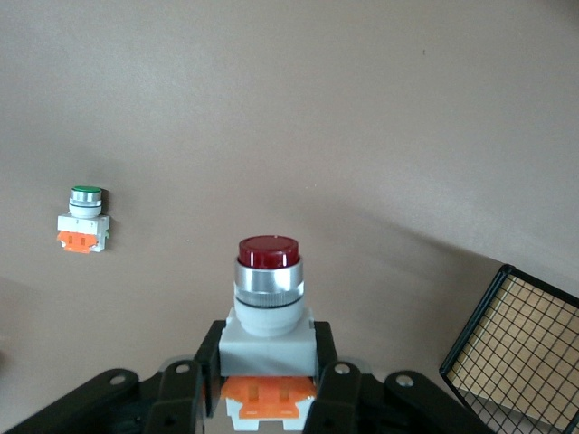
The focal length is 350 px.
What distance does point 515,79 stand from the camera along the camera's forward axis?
0.366 metres

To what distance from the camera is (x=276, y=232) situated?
381 millimetres

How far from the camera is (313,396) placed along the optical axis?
135 millimetres

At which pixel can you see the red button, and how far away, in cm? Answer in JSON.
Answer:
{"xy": [268, 271], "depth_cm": 12.8}

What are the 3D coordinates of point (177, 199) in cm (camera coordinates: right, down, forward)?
(-12.0, -2.2, 36.5)

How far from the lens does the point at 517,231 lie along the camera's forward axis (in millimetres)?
402

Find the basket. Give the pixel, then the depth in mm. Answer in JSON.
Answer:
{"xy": [516, 353], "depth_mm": 358}

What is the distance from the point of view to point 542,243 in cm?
40.8

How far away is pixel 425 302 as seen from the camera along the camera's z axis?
412 millimetres

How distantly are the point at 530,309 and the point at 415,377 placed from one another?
334 millimetres

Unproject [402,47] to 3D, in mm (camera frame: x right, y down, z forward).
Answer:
(111, -175, 351)

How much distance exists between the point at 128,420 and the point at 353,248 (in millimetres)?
311

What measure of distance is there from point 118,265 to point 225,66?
236mm

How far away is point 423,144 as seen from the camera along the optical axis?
373 mm

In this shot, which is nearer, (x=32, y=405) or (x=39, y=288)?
(x=39, y=288)

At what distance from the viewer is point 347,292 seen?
1.320 feet

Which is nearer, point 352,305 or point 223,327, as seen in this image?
point 223,327

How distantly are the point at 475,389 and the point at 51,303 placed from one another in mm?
477

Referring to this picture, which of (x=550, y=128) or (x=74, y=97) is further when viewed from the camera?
(x=550, y=128)
